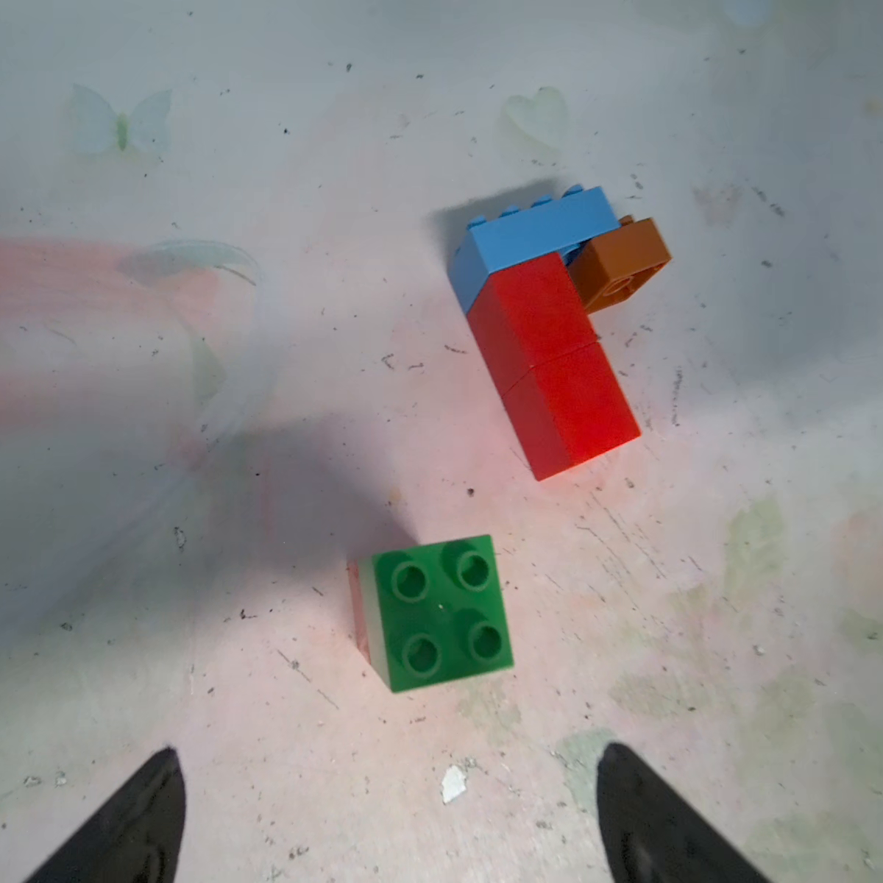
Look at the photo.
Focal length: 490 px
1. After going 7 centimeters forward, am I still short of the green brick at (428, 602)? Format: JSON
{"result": false}
